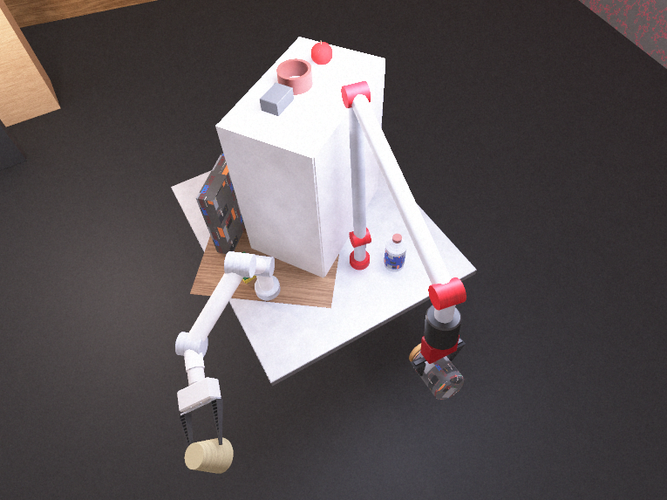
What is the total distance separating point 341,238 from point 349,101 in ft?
1.941

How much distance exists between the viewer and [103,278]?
7.995 ft

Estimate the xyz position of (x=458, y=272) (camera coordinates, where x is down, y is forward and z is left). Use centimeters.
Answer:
(7.5, 159.9, -41.2)

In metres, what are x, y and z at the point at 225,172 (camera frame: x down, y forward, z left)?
(-0.243, 1.504, 0.339)

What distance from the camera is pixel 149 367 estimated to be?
215.4 centimetres

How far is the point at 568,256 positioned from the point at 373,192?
123.2 cm

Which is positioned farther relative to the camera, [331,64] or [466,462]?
[466,462]

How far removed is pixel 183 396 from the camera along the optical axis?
1228 mm

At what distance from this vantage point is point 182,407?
3.995 feet

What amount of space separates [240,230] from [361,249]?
17.74 inches

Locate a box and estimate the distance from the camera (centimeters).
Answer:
(221, 208), 150.1 centimeters

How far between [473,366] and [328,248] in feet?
3.282

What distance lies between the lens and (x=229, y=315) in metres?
2.294

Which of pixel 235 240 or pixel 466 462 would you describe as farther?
pixel 466 462

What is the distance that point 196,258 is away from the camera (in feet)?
8.170

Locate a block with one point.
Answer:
(276,99)

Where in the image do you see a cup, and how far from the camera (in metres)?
(209, 455), 1.126 metres

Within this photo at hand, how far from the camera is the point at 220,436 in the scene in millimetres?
1159

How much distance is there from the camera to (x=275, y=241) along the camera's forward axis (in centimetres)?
156.4
